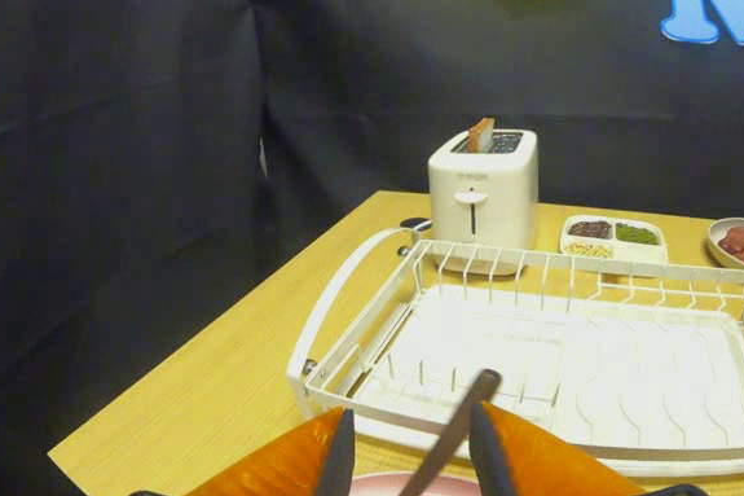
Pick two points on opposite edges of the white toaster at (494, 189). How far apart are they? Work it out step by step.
Actual span ≈ 13.0 cm
Edges: (430, 189), (537, 189)
Span in the image = 537 - 430 = 107 px
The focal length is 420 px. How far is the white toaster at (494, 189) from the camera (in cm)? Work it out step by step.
Distance = focal length · actual span / span in the image = 420 · 13.0 / 107 = 51.0 cm
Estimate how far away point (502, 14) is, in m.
0.67
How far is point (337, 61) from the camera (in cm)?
82.2
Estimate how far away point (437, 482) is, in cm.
24.0
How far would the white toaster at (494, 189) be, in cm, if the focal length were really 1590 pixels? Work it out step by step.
Distance = focal length · actual span / span in the image = 1590 · 13.0 / 107 = 193.2 cm
